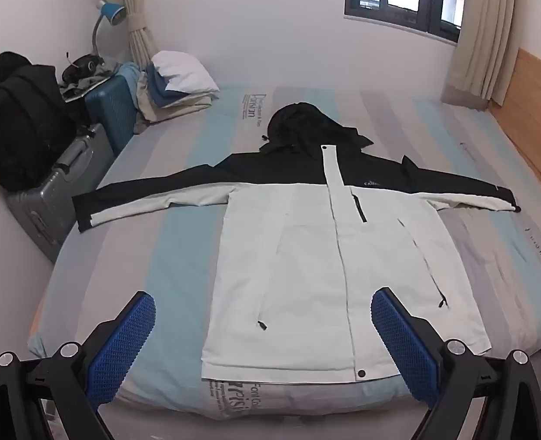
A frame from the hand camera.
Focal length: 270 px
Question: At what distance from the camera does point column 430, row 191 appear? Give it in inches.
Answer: 29.7 inches

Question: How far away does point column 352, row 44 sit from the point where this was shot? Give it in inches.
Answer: 43.1 inches

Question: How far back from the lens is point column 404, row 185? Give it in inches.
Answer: 30.6 inches

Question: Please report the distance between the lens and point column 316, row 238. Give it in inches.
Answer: 24.6 inches

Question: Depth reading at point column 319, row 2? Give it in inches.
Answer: 37.3 inches

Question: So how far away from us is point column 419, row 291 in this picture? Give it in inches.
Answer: 20.3 inches

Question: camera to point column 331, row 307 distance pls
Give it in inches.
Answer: 19.7 inches

